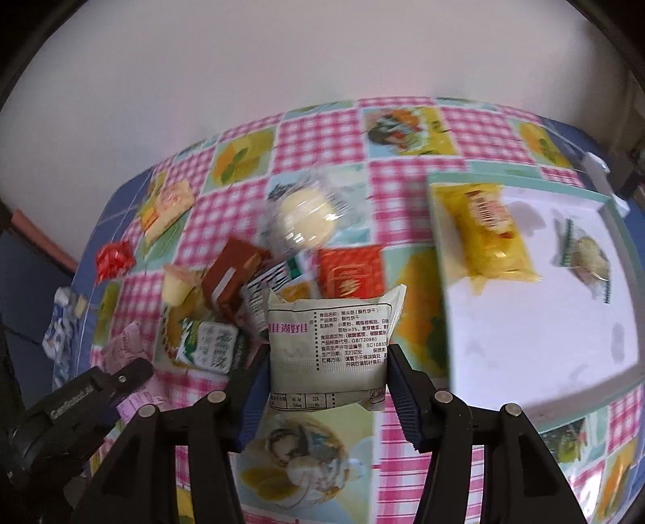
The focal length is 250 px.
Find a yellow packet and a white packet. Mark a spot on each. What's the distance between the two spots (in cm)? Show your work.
Yellow packet: at (496, 252), depth: about 15.0 cm
White packet: at (327, 344), depth: about 10.8 cm
Gap in the image plane: about 13.3 cm
Depth gap = 15.0 - 10.8 = 4.2 cm
Straight-line distance = sqrt(gap in the image plane^2 + depth gap^2) = sqrt(13.3^2 + 4.2^2) = 13.9 cm
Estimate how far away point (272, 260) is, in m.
0.233
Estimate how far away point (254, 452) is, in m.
0.166
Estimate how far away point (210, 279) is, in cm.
21.8
